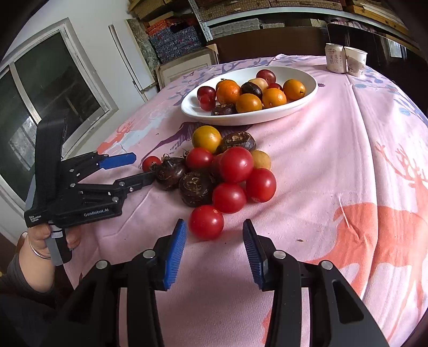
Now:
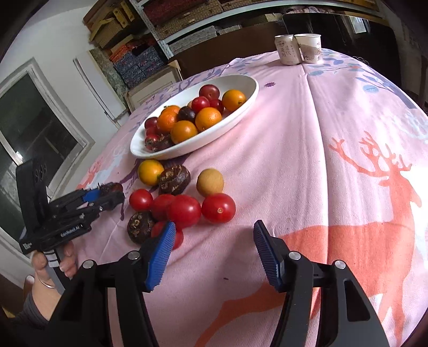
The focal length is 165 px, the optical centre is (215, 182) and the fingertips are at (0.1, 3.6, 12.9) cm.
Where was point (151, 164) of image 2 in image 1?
[208, 127]
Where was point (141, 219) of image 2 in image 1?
[200, 177]
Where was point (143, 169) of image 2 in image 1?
[200, 130]
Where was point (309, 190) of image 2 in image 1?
[363, 175]
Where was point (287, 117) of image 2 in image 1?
[340, 116]
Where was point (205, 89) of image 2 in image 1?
[264, 73]
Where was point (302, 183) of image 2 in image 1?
[358, 168]
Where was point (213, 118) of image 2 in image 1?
[280, 98]
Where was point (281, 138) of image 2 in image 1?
[337, 130]
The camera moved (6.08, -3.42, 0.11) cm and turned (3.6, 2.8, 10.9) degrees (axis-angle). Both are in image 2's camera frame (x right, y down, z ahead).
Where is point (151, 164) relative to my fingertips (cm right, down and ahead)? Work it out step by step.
Same point in image 1: (208, 127)
Lens distortion: too large to triangulate
Depth: about 20.4 cm
Right of the camera: about -8.4 cm
Down from the camera: about -2.3 cm
Offset = (right, down, depth) - fingertips = (-8.4, -2.3, 20.4) - (0.1, 3.6, 12.9) = (-8.5, -5.9, 7.5) cm
Between the fingers? no
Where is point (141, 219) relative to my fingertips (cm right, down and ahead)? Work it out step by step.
Same point in image 1: (200, 177)
Lens distortion: too large to triangulate
Depth: about 16.2 cm
Right of the camera: about -7.9 cm
Down from the camera: about 4.0 cm
Offset = (right, down, depth) - fingertips = (-7.9, 4.0, 16.2) - (0.1, 3.6, 12.9) = (-8.0, 0.4, 3.3) cm
Between the fingers? no
